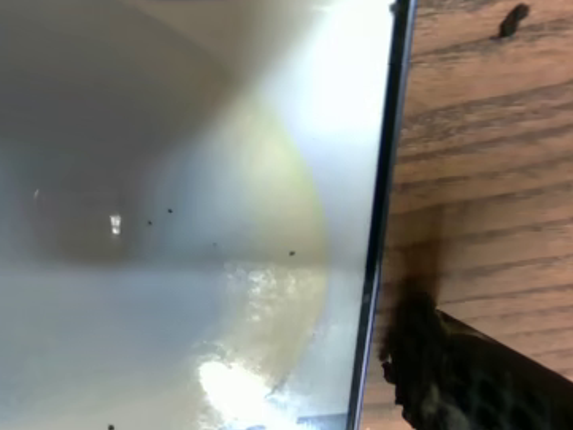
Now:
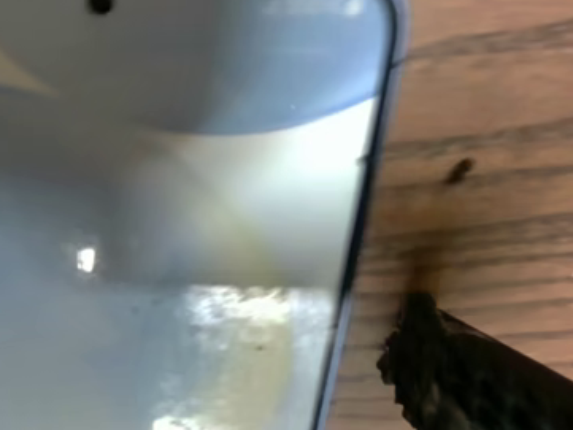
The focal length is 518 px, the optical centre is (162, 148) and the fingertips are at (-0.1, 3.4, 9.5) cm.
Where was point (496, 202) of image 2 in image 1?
[559, 55]
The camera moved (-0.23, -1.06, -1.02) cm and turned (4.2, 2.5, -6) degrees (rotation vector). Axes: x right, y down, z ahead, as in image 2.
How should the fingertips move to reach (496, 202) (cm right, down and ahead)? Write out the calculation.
In image 1: (559, 55)
Lens distortion: small
Without the rotation = (559, 55) rotated by (-4.2, -2.5, 6) degrees = (527, 135)
Disparity in y = 135 - 202 = -67 px
Pixels from centre = 135 - 148 = -13 px
Depth = (focal length · move down - pixels from centre · move ahead) / disparity = (518 · (-1.06) - (-13) · (-1.02)) / (-67) = (-549.08 - 13.26) / (-67) = -562.34 / (-67) = 8.4 cm
Right of the camera = (x - centre x) · depth / focal length = (496 - 162) · 8.4 / 518 = 5.4 cm
Down from the camera = (y - centre y) · depth / focal length = (202 - 148) · 8.4 / 518 = 0.9 cm
From the fingertips = (right, down, depth) - fingertips = (5.4, 0.9, 8.4) - (-0.1, 3.4, 9.5) = (5.5, -2.5, -1.1) cm
Is that point where the fingertips would close? no
